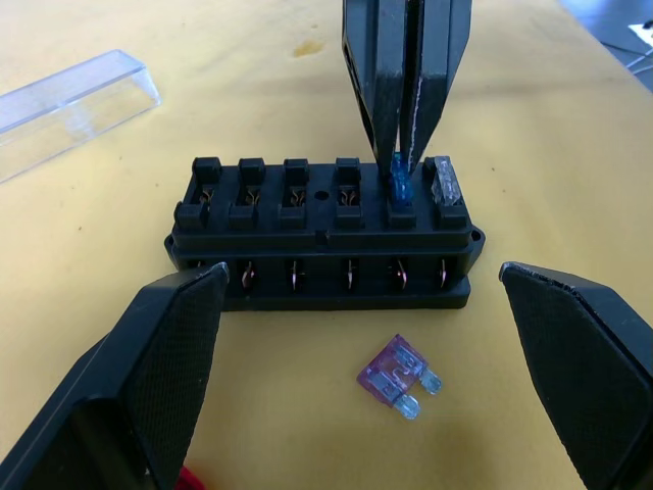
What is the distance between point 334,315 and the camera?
134 millimetres

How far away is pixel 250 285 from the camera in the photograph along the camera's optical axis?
0.131m

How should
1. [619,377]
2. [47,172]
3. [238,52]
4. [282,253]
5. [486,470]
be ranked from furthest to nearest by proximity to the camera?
1. [238,52]
2. [47,172]
3. [282,253]
4. [486,470]
5. [619,377]

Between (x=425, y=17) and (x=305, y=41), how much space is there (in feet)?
0.570

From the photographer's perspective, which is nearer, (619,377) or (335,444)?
(619,377)

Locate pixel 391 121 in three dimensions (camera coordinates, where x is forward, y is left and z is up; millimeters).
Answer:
(117, -19, 35)

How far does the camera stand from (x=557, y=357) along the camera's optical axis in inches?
3.04

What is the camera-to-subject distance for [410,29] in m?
0.107

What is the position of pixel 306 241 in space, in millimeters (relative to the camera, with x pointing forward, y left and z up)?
(122, 6, 1)

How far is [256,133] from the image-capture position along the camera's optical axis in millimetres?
199

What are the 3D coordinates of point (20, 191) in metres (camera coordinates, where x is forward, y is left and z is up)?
(0.188, 0.143, 0.024)

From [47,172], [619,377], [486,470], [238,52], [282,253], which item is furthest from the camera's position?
[238,52]

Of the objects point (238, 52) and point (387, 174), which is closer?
point (387, 174)

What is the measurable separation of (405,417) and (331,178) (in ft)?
0.252

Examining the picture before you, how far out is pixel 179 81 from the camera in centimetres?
24.1

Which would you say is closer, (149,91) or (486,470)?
(486,470)

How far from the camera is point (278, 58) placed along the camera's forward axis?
0.807 feet

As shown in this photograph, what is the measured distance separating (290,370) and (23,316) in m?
0.098

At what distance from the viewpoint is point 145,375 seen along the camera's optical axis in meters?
0.061

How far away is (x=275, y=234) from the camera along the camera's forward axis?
12.2cm

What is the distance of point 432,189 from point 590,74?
148 millimetres

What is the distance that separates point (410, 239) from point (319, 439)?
0.061m
